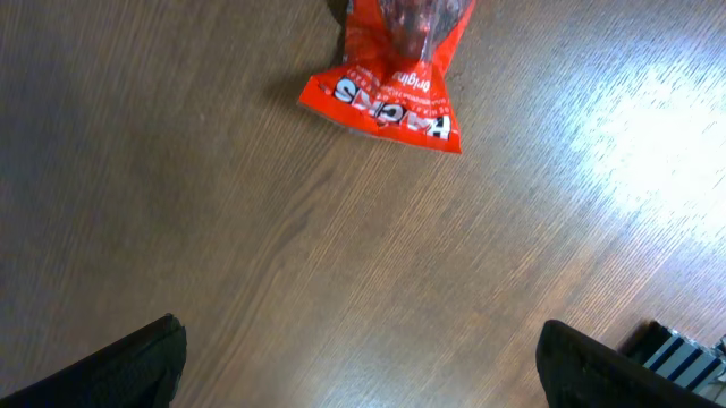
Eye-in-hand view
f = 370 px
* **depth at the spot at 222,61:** 28.8 centimetres
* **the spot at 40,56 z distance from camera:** 29.5 centimetres
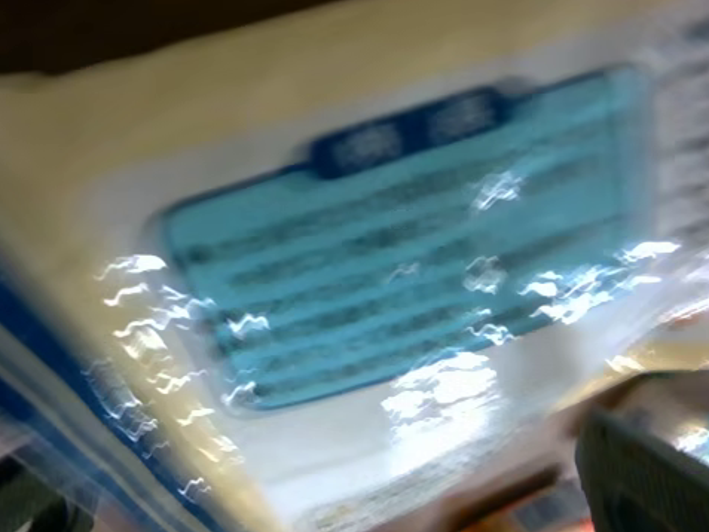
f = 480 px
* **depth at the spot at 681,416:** 19.1 centimetres
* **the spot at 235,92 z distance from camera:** 6.7 centimetres
